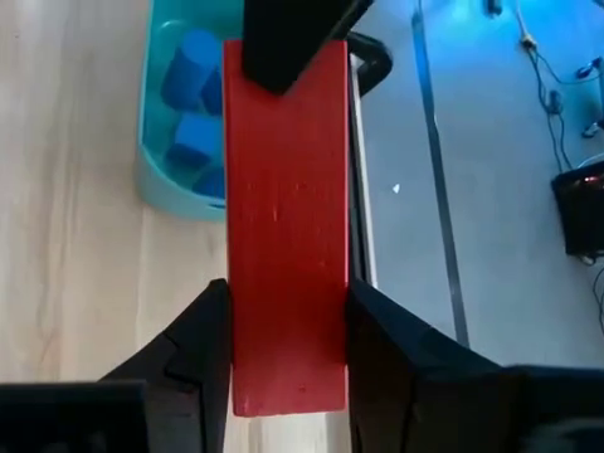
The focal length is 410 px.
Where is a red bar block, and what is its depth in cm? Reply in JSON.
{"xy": [288, 215], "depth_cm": 9.3}
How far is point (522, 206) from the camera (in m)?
2.17
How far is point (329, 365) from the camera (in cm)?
9.8
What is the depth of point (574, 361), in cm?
202.1
